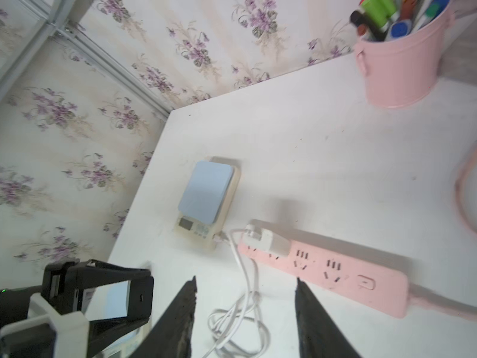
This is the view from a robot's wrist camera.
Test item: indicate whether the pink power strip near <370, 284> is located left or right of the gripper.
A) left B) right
B
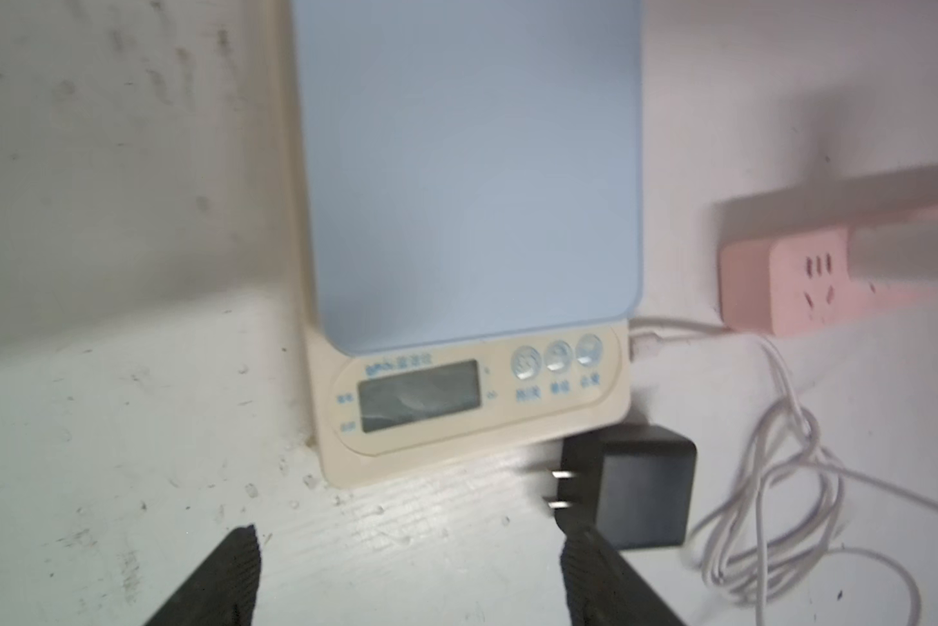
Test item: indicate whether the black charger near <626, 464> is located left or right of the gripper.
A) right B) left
A
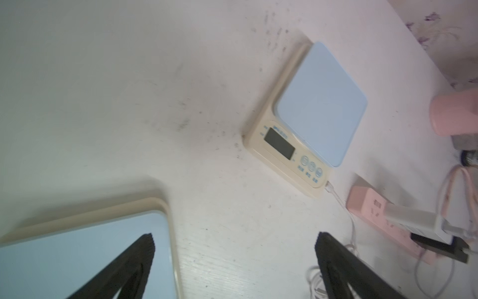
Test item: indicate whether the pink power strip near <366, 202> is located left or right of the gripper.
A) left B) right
B
